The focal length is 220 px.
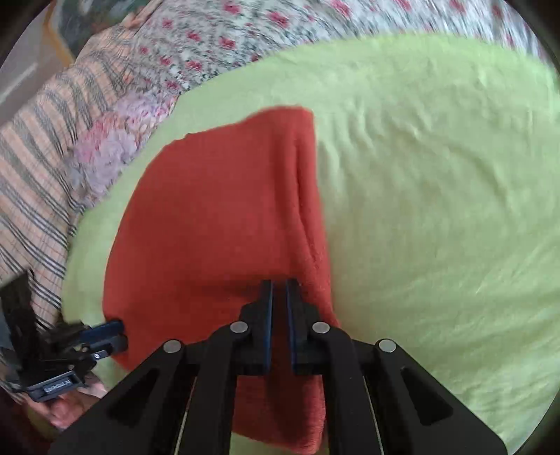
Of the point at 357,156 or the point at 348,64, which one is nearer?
the point at 357,156

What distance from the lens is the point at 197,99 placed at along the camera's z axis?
46.9 centimetres

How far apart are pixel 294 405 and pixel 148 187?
0.783 ft

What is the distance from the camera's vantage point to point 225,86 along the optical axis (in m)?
0.433

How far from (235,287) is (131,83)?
0.842m

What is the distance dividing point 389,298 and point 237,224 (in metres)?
0.100

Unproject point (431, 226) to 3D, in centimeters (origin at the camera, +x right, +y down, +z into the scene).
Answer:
(9.1, -0.3, 10.5)

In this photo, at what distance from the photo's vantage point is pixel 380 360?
0.191 feet

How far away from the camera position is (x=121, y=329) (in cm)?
13.3

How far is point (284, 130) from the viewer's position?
0.162 metres

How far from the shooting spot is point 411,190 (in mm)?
128

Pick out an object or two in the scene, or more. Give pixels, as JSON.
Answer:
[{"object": "striped blanket", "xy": [31, 168]}]

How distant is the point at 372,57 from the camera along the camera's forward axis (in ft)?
0.839

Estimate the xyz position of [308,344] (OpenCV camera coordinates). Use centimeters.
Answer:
(1.2, 4.2, 7.1)

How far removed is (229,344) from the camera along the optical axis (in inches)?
2.60

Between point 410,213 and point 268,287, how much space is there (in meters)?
0.099

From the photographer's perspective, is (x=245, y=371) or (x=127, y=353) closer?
(x=245, y=371)

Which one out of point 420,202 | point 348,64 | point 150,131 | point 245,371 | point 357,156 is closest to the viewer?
point 245,371
